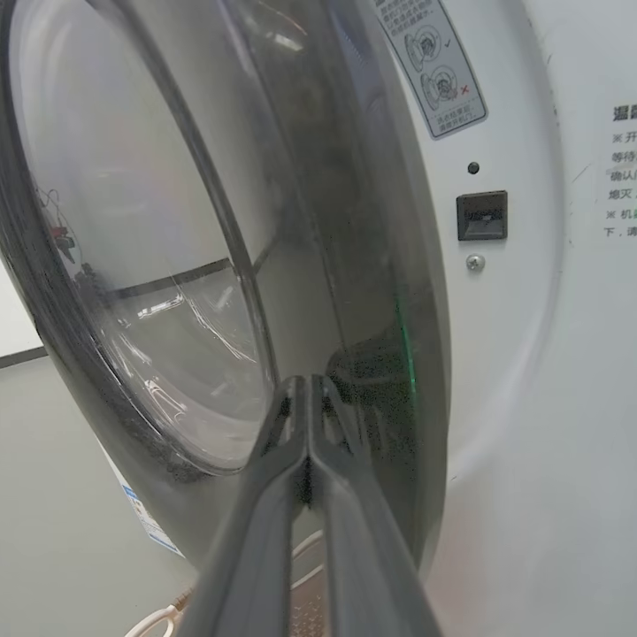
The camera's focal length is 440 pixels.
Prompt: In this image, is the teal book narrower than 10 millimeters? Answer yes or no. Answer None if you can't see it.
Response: None

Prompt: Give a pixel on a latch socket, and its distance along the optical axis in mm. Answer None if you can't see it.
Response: [482, 215], 207 millimeters

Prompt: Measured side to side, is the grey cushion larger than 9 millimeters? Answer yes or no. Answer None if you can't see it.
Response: None

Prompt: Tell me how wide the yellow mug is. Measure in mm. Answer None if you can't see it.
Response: None

